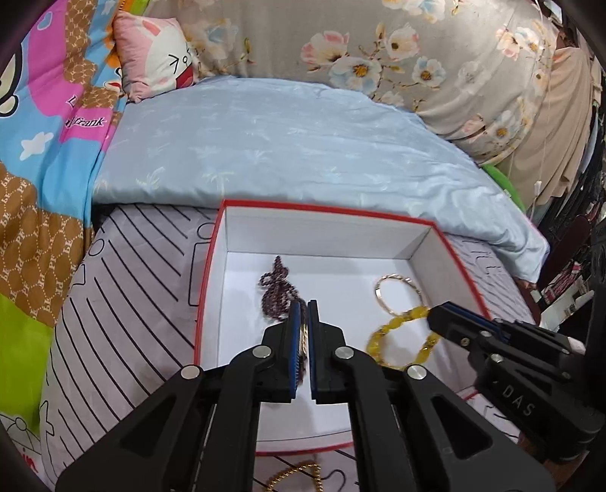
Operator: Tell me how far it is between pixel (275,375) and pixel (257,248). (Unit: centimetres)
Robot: roughly 17.3 centimetres
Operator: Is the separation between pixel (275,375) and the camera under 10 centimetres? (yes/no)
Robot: Yes
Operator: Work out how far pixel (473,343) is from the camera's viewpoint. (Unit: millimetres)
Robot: 98 millimetres or so.
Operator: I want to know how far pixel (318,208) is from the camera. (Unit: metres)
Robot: It's about 0.211 metres away.
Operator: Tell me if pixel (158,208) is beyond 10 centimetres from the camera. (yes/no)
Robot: Yes
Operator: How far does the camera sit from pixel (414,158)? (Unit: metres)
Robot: Roughly 0.505 metres.
